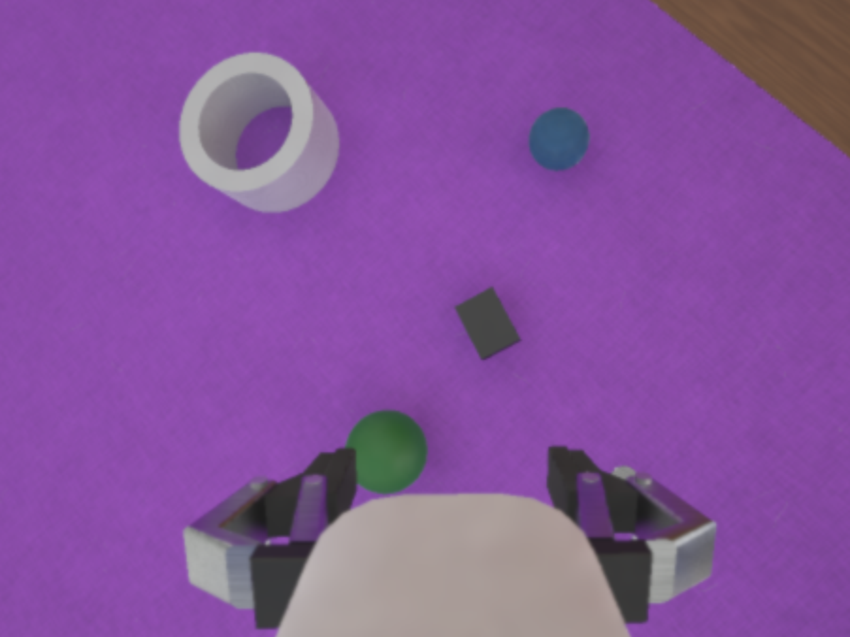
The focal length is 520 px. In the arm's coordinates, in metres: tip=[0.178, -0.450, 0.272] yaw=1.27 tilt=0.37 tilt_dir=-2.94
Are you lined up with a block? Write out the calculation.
Block: at (487, 323)
Spot straight below the gripper: (505, 422)
Offset right in the image ≈ -0.010 m
Offset up in the image ≈ 0.070 m
Image right, in the arm's axes = (cos(yaw), sin(yaw)) = (cos(1.27), sin(1.27)) = (0.296, 0.955)
Image up, in the arm's axes = (-sin(yaw), cos(yaw)) = (-0.955, 0.296)
Move = offset right × image right + offset up × image up = -0.010 × (0.296, 0.955) + 0.070 × (-0.955, 0.296) = (-0.070, 0.011) m
Target = tip + move = (0.178, -0.450) + (-0.070, 0.011) = (0.108, -0.439) m
Distance to move = √((-0.070)² + 0.011²) = 0.071 m
Lined up (within 0.02 m)? 0.071 ≥ 0.02, so no
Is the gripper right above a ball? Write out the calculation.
Ball: at (387, 451)
Spot straight below the gripper: (505, 422)
Offset right in the image ≈ -0.071 m
Offset up in the image ≈ -0.015 m
Image right, in the arm's axes = (cos(yaw), sin(yaw)) = (cos(1.27), sin(1.27)) = (0.296, 0.955)
Image up, in the arm's axes = (-sin(yaw), cos(yaw)) = (-0.955, 0.296)
Move = offset right × image right + offset up × image up = -0.071 × (0.296, 0.955) + (-0.015) × (-0.955, 0.296) = (-0.007, -0.072) m
Target = tip + move = (0.178, -0.450) + (-0.007, -0.072) = (0.171, -0.522) m
Distance to move = √((-0.007)² + (-0.072)²) = 0.072 m
Lined up (within 0.02 m)? 0.072 ≥ 0.02, so no
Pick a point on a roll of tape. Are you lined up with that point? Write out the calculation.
Roll of tape: at (234, 110)
Spot straight below the gripper: (505, 422)
Offset right in the image ≈ -0.212 m
Offset up in the image ≈ 0.248 m
Image right, in the arm's axes = (cos(yaw), sin(yaw)) = (cos(1.27), sin(1.27)) = (0.296, 0.955)
Image up, in the arm's axes = (-sin(yaw), cos(yaw)) = (-0.955, 0.296)
Move = offset right × image right + offset up × image up = -0.212 × (0.296, 0.955) + 0.248 × (-0.955, 0.296) = (-0.300, -0.129) m
Target = tip + move = (0.178, -0.450) + (-0.300, -0.129) = (-0.122, -0.579) m
Distance to move = √((-0.300)² + (-0.129)²) = 0.327 m
Lined up (within 0.02 m)? 0.327 ≥ 0.02, so no
